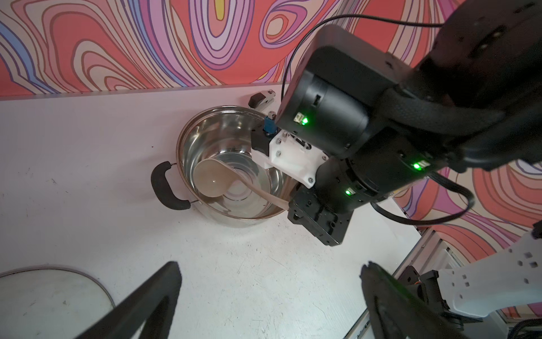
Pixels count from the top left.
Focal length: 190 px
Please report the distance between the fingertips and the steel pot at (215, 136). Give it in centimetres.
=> Around 39.3cm to the steel pot.
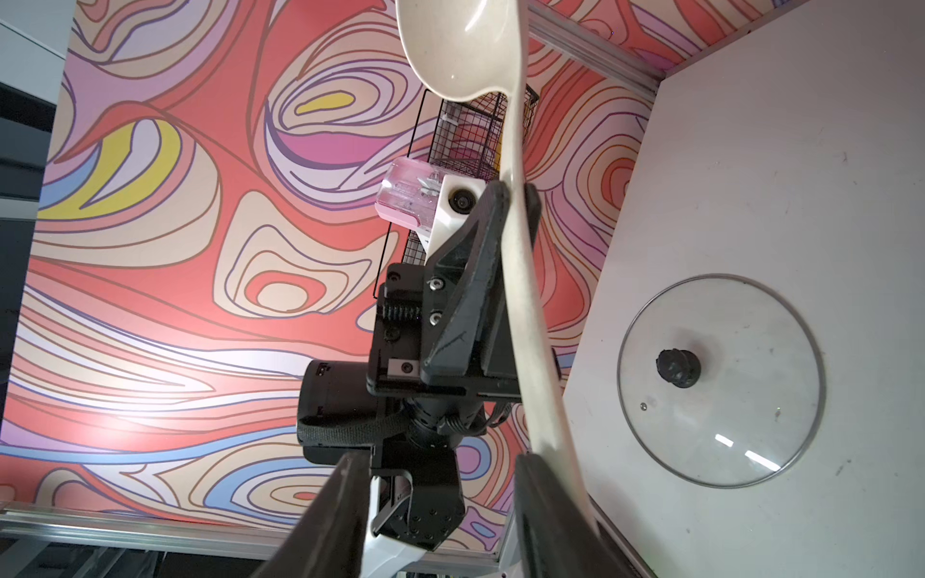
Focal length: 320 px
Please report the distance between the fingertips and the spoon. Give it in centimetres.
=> Around 21.3cm to the spoon.
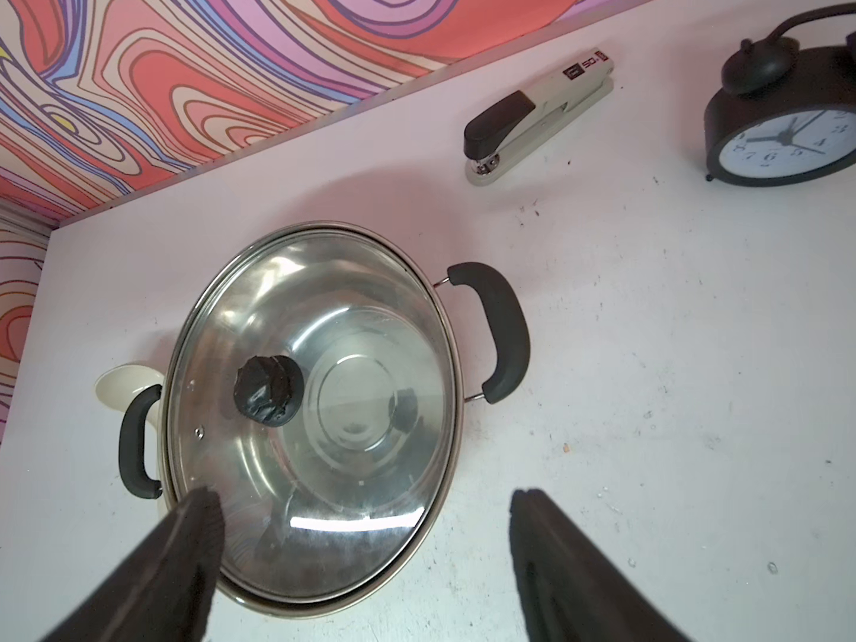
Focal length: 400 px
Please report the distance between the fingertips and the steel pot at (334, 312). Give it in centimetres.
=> Around 32.5cm to the steel pot.
